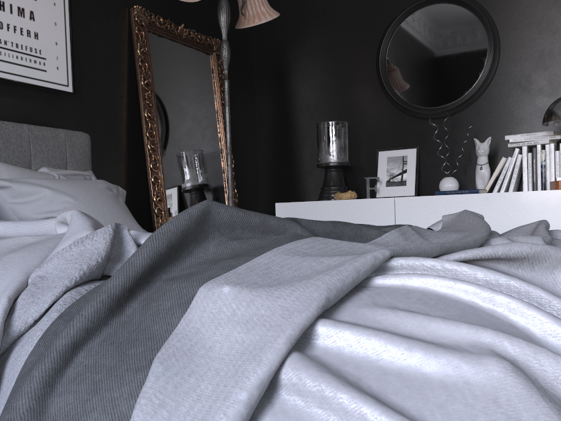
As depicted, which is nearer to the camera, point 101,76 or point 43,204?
point 43,204

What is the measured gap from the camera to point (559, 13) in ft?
13.6

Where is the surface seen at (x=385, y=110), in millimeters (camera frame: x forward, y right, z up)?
(4748, 825, 786)

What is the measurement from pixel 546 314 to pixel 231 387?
0.48 metres

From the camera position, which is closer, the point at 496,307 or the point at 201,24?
the point at 496,307

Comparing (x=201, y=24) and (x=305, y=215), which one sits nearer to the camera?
(x=305, y=215)

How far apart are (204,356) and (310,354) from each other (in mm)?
143

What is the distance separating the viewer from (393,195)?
461cm

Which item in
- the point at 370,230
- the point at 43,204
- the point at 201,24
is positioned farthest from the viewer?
the point at 201,24

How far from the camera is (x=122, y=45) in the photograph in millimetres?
3892

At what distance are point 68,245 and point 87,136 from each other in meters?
2.23

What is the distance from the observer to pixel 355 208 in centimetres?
417

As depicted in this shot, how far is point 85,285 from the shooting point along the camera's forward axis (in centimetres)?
122

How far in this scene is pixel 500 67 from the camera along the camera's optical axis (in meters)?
4.33

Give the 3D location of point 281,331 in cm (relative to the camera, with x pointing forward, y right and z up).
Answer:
(78, 0, -16)

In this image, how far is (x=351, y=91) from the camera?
192 inches

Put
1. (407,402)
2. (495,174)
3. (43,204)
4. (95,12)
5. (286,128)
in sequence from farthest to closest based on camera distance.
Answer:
(286,128) > (495,174) > (95,12) > (43,204) > (407,402)

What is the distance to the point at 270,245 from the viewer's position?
114 centimetres

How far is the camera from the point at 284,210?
14.6 feet

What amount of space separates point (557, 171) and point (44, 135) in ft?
10.1

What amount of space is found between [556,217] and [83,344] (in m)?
3.28

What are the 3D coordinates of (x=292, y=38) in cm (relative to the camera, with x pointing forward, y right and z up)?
(514, 11, 146)

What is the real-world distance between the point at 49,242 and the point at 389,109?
144 inches
